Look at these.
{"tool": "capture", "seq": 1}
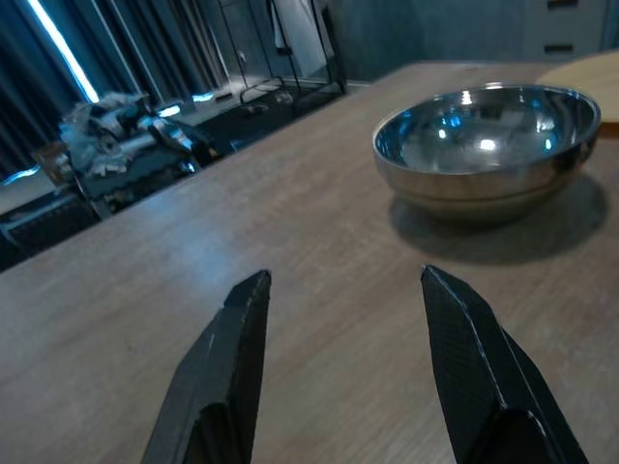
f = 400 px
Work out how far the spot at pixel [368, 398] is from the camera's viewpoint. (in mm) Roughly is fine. Roughly 220 mm from the viewpoint.
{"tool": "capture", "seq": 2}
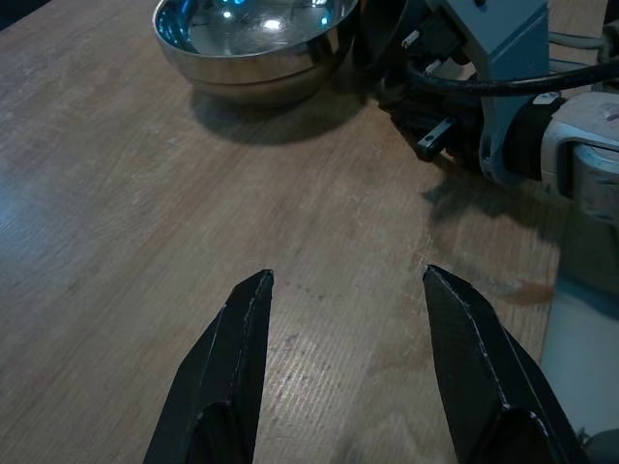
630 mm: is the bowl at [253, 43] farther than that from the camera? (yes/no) no
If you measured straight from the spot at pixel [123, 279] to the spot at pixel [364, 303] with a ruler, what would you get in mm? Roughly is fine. I get 155 mm.
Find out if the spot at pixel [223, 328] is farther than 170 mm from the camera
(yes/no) no
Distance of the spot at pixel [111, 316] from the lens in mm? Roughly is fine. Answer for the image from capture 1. 328 mm or so.
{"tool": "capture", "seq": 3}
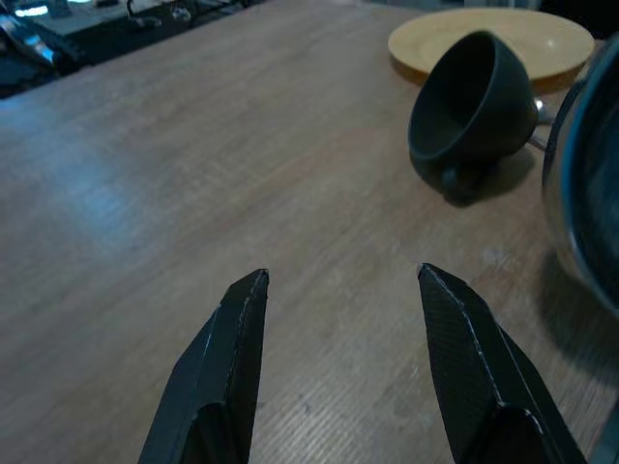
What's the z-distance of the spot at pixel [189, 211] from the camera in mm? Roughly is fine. 293 mm from the camera.
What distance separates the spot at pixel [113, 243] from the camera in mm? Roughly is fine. That's 278 mm.
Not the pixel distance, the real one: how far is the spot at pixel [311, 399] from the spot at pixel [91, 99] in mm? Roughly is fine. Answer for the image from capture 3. Estimated: 416 mm.
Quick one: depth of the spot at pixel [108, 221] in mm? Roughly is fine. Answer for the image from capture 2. About 280 mm from the camera.
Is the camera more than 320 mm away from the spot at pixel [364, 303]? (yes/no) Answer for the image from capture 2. no
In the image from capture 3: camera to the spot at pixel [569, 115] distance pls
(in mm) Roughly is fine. 149 mm, roughly.
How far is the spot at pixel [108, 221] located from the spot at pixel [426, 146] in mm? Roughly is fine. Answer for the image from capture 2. About 225 mm, straight-line.
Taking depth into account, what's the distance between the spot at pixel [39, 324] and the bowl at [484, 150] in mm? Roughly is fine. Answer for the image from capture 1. Straight line: 413 mm.
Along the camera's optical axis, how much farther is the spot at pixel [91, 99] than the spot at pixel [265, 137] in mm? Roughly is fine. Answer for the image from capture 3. 82 mm.
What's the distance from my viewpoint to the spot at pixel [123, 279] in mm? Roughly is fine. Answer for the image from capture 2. Approximately 253 mm.
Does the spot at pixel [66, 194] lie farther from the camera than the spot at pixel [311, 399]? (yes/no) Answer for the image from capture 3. yes
